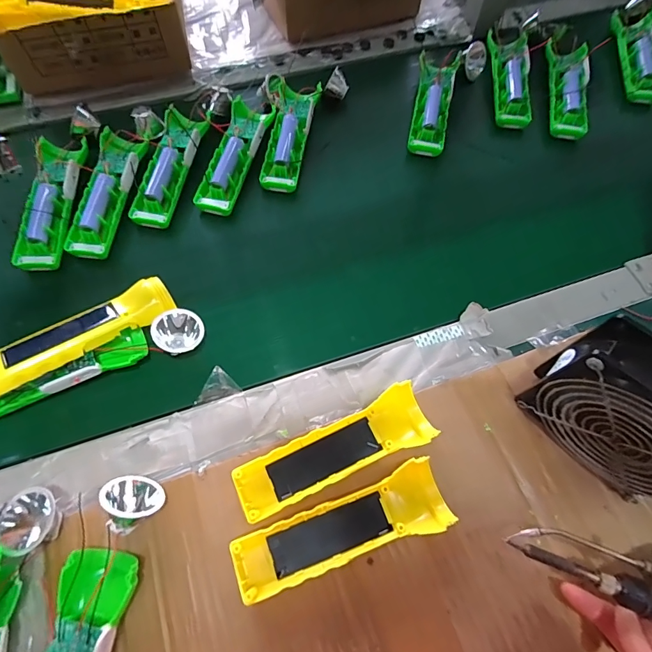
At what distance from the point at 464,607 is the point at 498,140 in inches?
20.58

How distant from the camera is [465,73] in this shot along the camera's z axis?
0.568m

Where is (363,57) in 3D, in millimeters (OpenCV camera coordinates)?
(53, -383, 585)

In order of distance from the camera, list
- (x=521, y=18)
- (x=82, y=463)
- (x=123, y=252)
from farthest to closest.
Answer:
(x=521, y=18) > (x=123, y=252) > (x=82, y=463)

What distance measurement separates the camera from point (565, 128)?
0.523 metres

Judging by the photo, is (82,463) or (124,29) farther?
(124,29)

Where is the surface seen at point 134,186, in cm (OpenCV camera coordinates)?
(-21.0, -15.3, 45.0)

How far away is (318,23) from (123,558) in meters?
0.661

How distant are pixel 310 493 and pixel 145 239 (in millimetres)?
316

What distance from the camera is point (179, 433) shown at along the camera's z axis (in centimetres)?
35.2

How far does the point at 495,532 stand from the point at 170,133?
20.73 inches

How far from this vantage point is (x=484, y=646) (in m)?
0.291

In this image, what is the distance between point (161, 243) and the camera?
44.5 centimetres

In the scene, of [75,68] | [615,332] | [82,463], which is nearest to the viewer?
[615,332]

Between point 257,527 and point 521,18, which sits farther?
point 521,18

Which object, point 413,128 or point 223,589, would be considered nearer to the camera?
point 223,589

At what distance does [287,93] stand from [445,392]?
0.413m

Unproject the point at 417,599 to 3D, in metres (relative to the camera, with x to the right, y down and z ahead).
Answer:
(0.067, 0.202, 0.303)

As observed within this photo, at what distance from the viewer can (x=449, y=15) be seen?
0.634m

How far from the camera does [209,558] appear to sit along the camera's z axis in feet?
1.009

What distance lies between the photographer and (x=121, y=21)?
47.5cm

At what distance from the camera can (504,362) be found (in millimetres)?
384

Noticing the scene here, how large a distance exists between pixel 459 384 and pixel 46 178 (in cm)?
46.9
